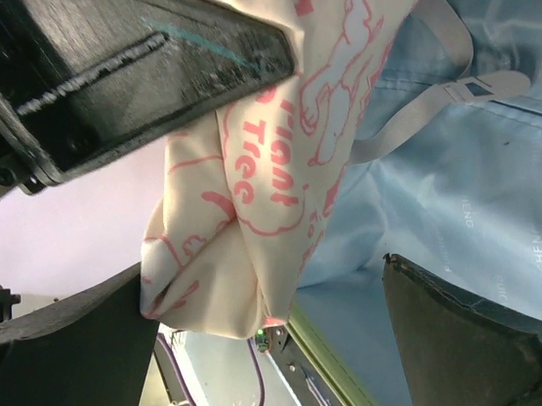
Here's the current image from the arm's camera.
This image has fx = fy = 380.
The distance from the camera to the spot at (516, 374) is 65 mm.
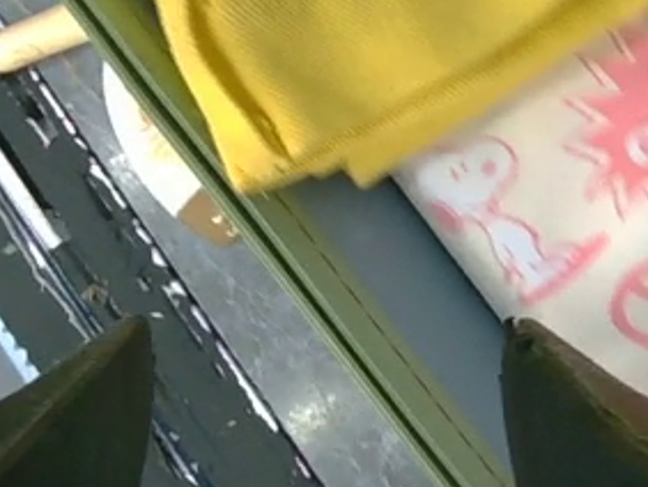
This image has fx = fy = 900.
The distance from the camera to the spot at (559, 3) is 218 mm.
